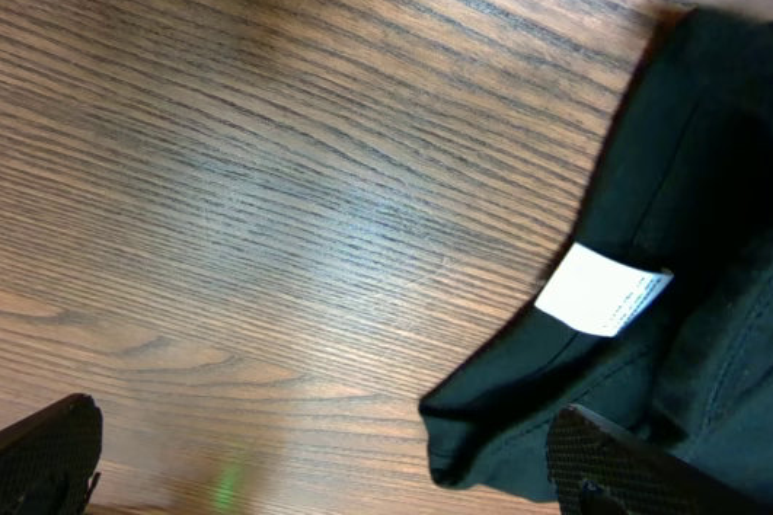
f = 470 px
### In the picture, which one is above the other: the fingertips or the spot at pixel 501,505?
The fingertips.

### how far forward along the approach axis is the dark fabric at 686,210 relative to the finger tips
5.8 centimetres.

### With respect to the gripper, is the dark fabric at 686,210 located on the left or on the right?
Right.

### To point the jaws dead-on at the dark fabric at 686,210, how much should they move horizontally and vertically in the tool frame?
10.5 centimetres right / 2.4 centimetres up.

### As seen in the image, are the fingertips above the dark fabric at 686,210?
No.

